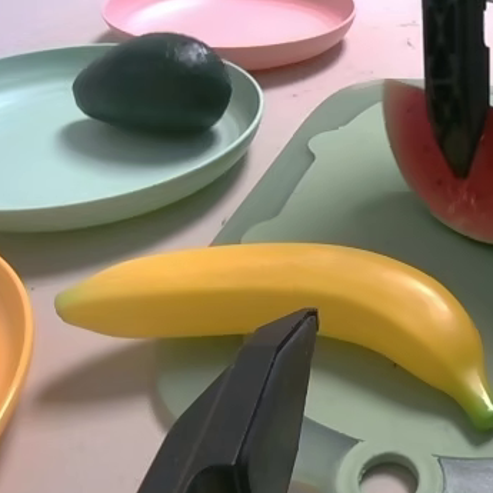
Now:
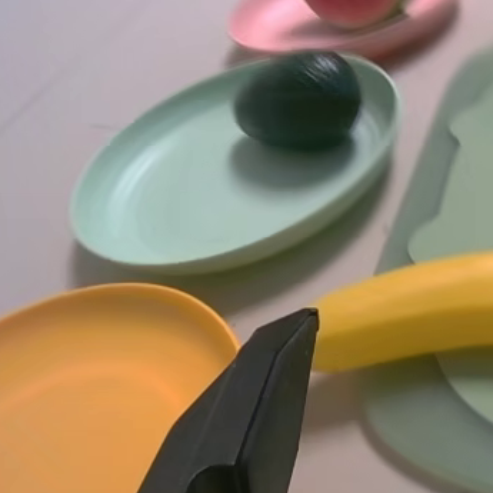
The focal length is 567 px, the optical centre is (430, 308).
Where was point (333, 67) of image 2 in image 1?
[200, 60]
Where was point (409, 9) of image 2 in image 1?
[293, 34]
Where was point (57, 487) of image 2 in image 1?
out of view
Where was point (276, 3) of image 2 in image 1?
[161, 1]
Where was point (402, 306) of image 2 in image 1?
[214, 277]
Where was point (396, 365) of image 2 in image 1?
[202, 342]
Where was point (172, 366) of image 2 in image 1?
out of view
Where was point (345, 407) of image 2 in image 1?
[137, 378]
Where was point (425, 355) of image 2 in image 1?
[233, 336]
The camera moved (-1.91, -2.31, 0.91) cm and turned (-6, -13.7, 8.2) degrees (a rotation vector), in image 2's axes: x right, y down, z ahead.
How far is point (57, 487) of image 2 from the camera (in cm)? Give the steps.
Match in image 1: out of view, so can't triangulate
Estimated depth ≈ 21.0 cm
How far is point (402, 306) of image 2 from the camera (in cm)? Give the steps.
Match in image 1: (214, 277)
Lens distortion: small
With the camera's turn undone = (214, 277) rotated by (6, 13.7, -8.2) degrees = (351, 241)
Disparity in y = 241 - 306 = -65 px
Pixels from centre = 241 - 308 = -67 px
Depth = (focal length × move down - pixels from centre × move ahead) / disparity = (567 × (-2.31) - (-67) × 0.91) / (-65) = (-1309.77 - (-60.97)) / (-65) = -1248.8 / (-65) = 19.2 cm
